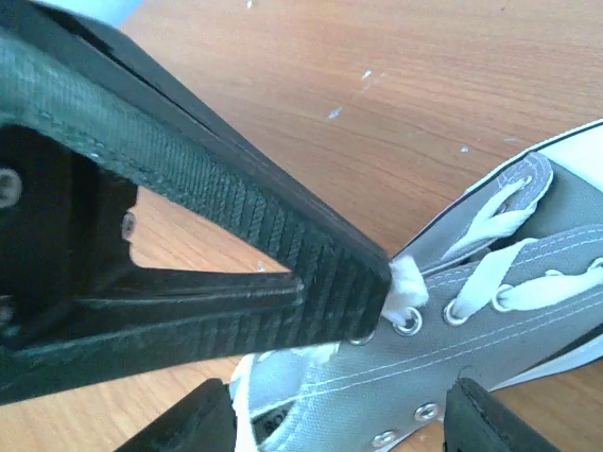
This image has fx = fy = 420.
The forward offset of the small grey canvas sneaker from the gripper's fingertips along the gripper's axis is 49mm.
Measured sideways from the fingers, the position of the small grey canvas sneaker is 67mm right.
In the end effector frame, the vertical misalignment between the approach axis and the small grey canvas sneaker is 10mm up.
